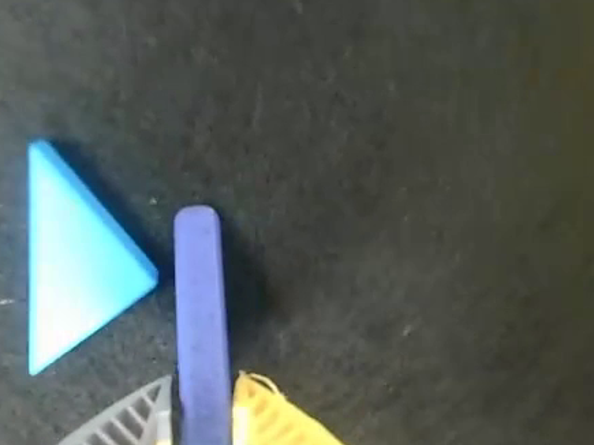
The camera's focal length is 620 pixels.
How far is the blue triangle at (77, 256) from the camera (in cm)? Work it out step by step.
Physical size ≈ 2.2 cm
Endpoints: (29, 257), (146, 256)
Size in the image = √((146 - 29)² + (257 - 256)²) = 117 px
Distance = focal length × physical size / size in the image = 620 × 2.2 / 117 = 11.7 cm
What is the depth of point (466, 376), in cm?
13.2
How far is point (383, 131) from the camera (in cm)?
11.1
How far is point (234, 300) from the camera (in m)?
0.127
